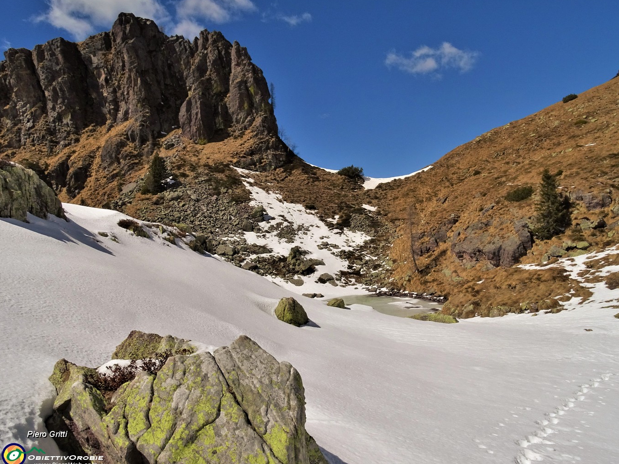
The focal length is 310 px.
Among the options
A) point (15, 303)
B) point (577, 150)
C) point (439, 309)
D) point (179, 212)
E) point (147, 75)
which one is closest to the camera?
point (15, 303)

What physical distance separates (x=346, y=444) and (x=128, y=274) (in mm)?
11814

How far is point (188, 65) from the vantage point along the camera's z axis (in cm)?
7314

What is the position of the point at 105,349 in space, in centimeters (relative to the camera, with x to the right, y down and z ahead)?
(-469, 271, 704)

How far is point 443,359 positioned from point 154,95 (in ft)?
256

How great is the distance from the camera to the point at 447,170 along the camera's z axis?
6813 cm

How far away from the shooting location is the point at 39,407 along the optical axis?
4.35 m

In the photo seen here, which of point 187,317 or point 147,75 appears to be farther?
point 147,75

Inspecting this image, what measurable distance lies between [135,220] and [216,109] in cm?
5629

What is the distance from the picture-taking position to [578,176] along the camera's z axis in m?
30.4

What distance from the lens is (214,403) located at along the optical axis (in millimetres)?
4103

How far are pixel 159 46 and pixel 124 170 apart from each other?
32.9 m

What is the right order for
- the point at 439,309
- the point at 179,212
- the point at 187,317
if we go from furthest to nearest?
the point at 179,212 > the point at 439,309 > the point at 187,317

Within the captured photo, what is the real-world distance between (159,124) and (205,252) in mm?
52817

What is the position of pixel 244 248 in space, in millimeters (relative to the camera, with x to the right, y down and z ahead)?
(-9181, 2313, 43265)

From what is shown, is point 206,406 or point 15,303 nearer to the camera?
point 206,406

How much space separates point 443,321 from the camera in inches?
788

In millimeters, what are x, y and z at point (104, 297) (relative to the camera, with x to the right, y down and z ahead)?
(-6658, 2147, 9978)

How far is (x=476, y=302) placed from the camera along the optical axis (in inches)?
916

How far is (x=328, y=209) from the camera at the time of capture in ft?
192

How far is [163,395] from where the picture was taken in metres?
4.16

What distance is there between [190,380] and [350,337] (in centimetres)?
1151
